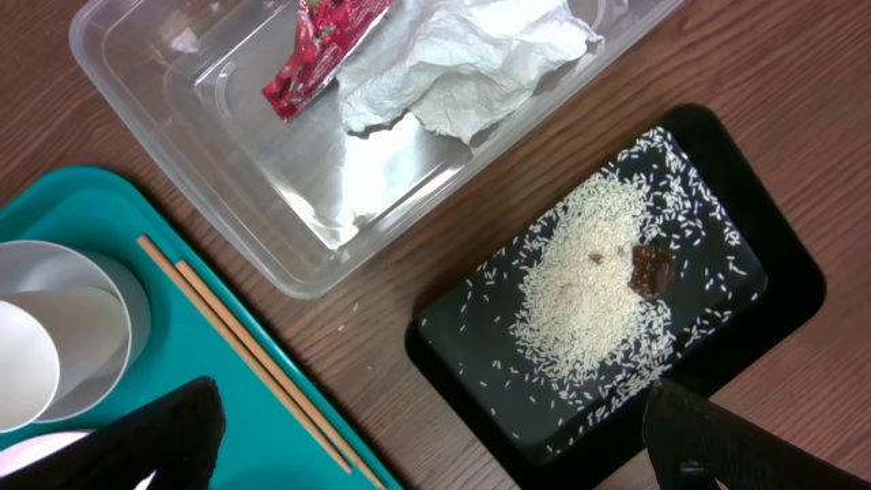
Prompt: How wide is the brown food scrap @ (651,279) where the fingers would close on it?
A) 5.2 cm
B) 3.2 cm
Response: B)

